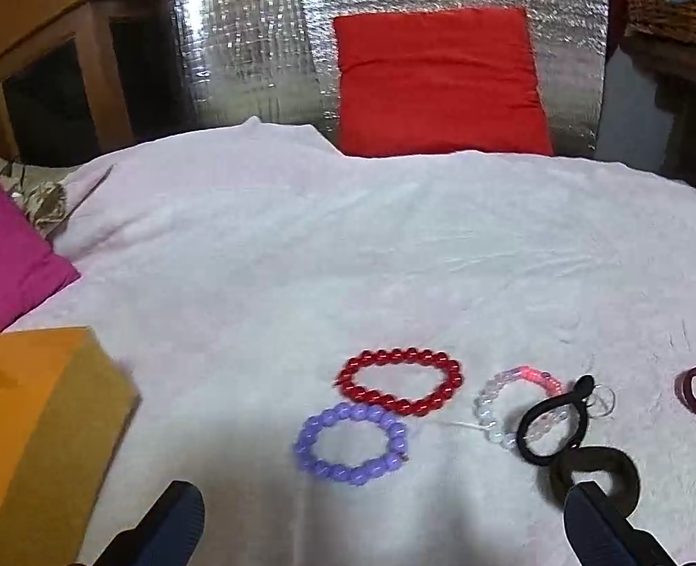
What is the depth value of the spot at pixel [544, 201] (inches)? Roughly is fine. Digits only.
18
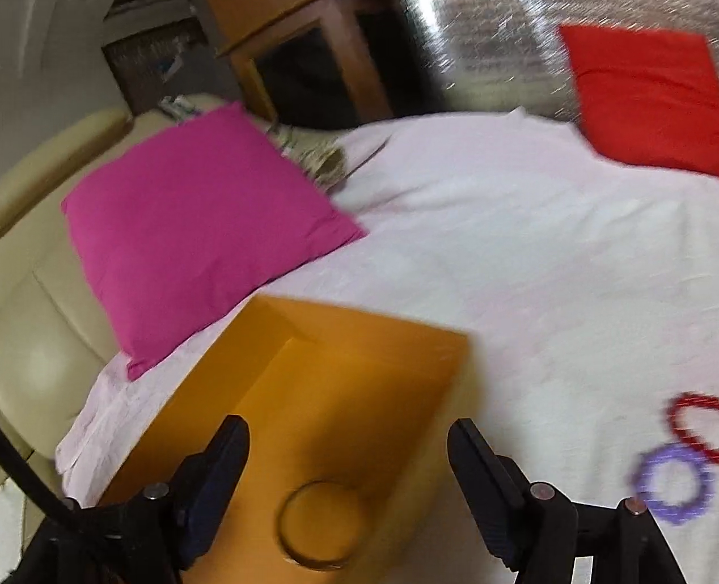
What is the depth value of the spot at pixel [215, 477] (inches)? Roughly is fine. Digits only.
3
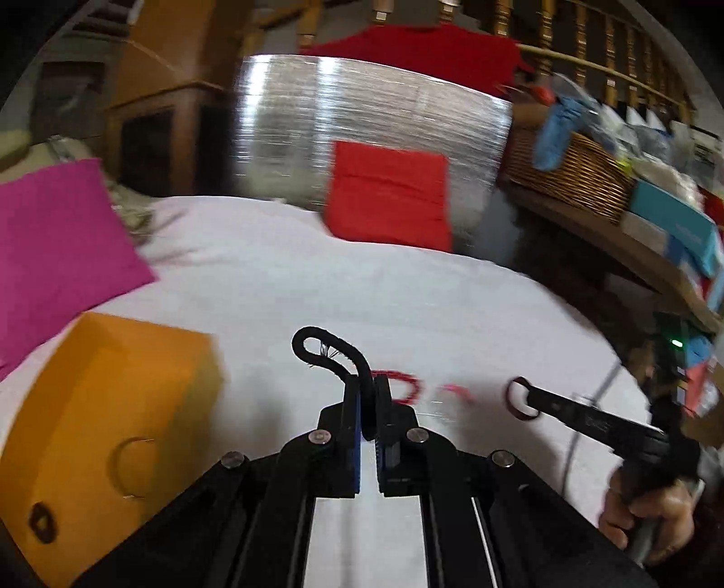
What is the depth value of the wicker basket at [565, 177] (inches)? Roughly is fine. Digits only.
21
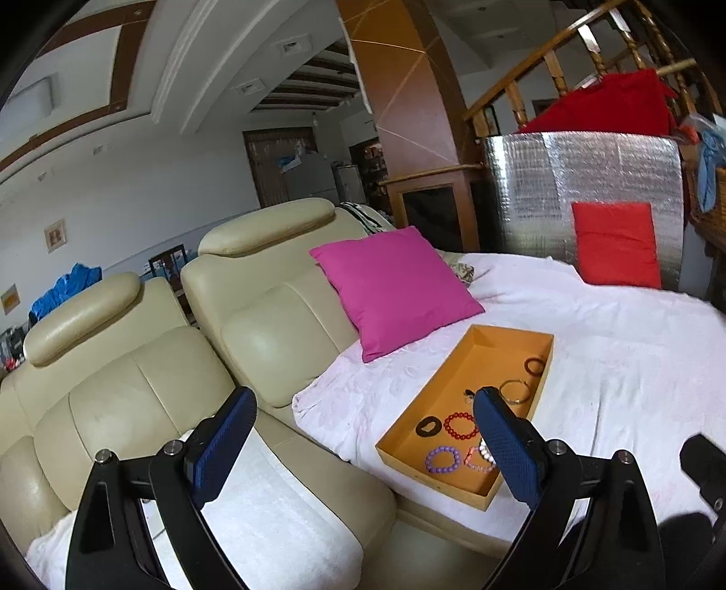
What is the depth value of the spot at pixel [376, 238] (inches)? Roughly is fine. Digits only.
33
